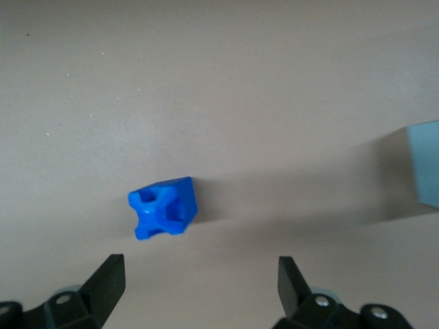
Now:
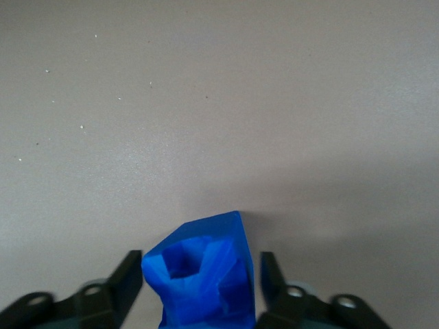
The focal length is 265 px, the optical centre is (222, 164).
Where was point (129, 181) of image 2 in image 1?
[121, 154]
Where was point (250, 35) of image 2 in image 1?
[205, 63]
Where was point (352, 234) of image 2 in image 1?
[258, 195]
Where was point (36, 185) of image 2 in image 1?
[58, 152]
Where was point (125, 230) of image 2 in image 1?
[118, 185]
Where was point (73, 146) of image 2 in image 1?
[85, 127]
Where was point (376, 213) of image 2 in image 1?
[274, 183]
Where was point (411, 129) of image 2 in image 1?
[300, 133]
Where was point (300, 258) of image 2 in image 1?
[226, 208]
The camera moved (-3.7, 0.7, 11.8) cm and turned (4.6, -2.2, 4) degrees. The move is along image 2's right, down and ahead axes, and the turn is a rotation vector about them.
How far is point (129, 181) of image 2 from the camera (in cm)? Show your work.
Match in image 1: (121, 154)
Lens distortion: small
Without the rotation = (121, 154) rotated by (-4.6, 2.2, -4) degrees = (133, 182)
Disparity in x = 133 - 129 = 4 px, too small to triangulate
Depth: about 21.2 cm
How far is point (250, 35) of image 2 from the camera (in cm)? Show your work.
Match in image 1: (205, 63)
Lens distortion: small
Without the rotation = (205, 63) rotated by (-4.6, 2.2, -4) degrees = (209, 88)
Disparity in y = 88 - 35 = 53 px
Pixels from centre = 88 - 164 = -76 px
Depth = (focal length * move down - pixels from centre * move ahead) / disparity = (265 * 0.7 - (-76) * 11.8) / 53 = (185.5 - (-896.8)) / 53 = 1082.3 / 53 = 20.4 cm
